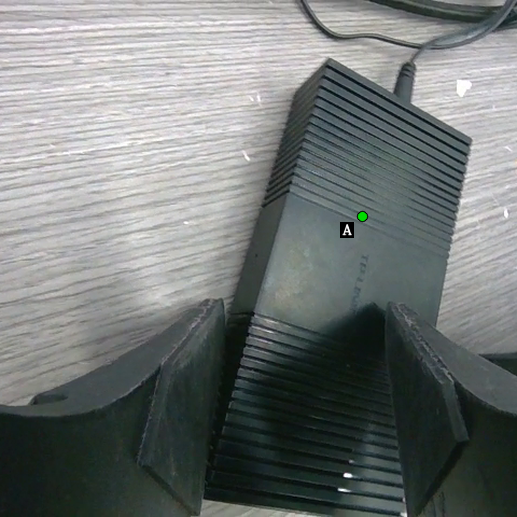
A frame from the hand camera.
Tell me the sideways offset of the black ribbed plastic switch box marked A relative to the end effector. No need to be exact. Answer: 19 mm right
